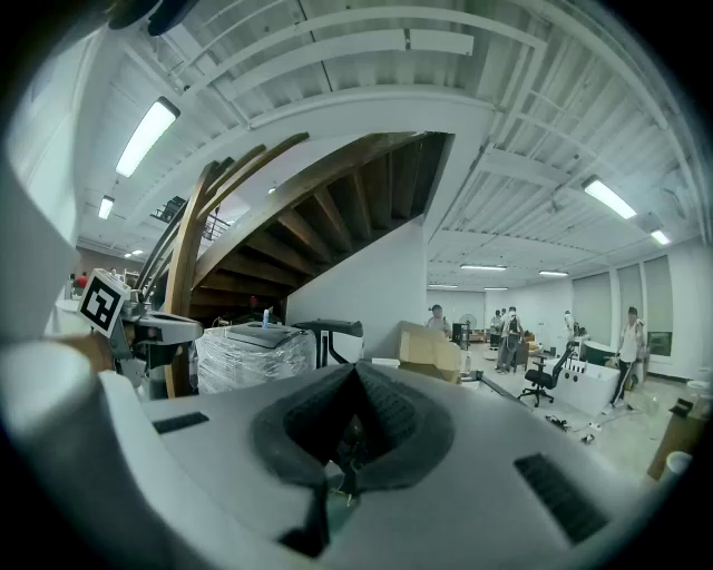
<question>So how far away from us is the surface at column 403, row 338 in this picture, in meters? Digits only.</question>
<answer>1.344</answer>
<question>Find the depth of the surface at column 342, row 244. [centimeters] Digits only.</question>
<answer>179.1</answer>
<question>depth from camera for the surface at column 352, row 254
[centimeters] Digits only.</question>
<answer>205.8</answer>
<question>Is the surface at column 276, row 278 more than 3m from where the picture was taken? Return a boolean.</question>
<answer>false</answer>
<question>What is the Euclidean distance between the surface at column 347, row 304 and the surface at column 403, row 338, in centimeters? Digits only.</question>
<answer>88.8</answer>
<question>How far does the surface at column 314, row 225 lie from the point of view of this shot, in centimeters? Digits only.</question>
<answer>135.9</answer>
